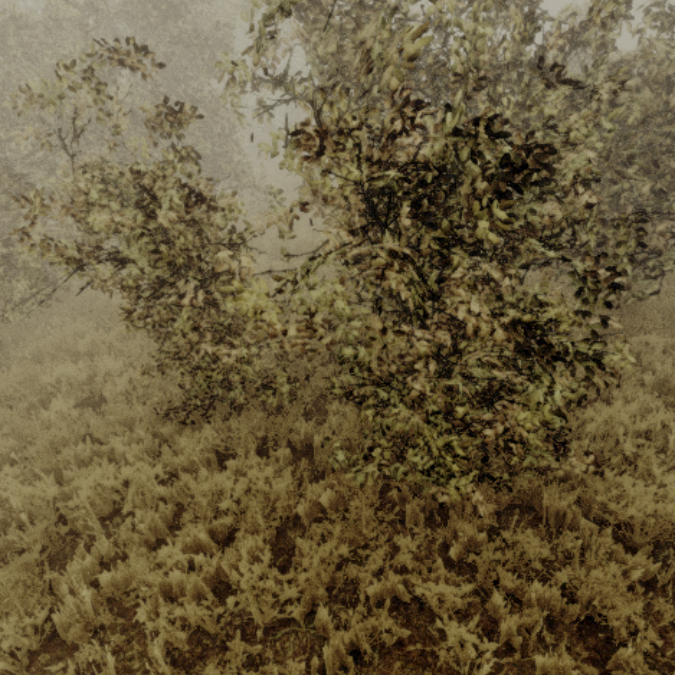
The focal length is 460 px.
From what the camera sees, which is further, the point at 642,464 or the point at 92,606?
the point at 642,464

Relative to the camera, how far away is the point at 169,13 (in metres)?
9.35

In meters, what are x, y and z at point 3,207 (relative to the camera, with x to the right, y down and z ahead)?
(-4.85, -1.85, 6.69)

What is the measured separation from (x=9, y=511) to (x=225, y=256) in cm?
439

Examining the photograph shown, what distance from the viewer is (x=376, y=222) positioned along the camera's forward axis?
2.89 m

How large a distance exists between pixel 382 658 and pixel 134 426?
4.33 metres

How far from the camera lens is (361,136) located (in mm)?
2193

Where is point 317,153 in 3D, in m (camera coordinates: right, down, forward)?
(-0.13, -1.07, 2.83)

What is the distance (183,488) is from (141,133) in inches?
326

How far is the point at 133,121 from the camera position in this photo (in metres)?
9.54

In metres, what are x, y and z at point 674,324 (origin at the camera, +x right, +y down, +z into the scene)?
(5.07, -0.16, 7.19)

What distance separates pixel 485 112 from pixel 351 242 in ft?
3.87

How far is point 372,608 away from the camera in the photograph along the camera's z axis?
149 inches

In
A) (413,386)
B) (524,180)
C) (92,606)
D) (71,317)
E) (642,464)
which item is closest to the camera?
(524,180)

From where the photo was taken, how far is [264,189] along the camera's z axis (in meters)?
12.4

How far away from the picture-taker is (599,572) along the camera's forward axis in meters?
3.68

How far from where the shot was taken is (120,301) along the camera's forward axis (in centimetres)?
853

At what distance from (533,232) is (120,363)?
630 cm

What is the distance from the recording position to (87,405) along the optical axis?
6.75 metres

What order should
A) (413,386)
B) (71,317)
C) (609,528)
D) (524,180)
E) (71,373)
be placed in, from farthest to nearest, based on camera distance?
(71,317) → (71,373) → (609,528) → (413,386) → (524,180)

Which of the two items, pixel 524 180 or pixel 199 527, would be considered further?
pixel 199 527

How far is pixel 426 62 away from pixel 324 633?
5.49 meters

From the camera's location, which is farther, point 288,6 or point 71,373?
point 71,373
